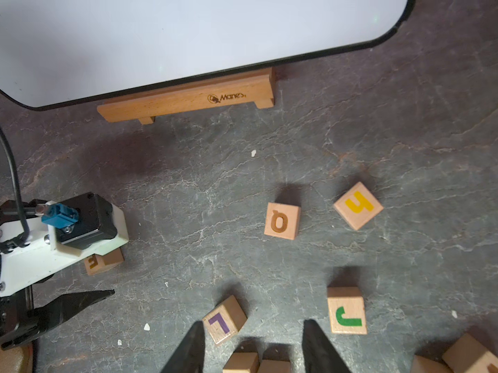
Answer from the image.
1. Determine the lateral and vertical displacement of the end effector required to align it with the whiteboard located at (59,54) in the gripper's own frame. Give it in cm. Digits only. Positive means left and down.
[18.5, -10.7]
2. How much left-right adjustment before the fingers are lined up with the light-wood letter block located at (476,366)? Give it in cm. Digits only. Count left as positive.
-16.9
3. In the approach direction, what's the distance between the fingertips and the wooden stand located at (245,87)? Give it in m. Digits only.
0.166
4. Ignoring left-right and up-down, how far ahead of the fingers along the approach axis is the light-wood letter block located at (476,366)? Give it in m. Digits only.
0.045
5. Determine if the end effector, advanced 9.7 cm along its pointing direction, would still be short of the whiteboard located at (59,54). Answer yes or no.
yes
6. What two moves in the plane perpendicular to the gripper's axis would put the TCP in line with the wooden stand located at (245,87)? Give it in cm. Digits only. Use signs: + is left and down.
[0.8, -8.1]
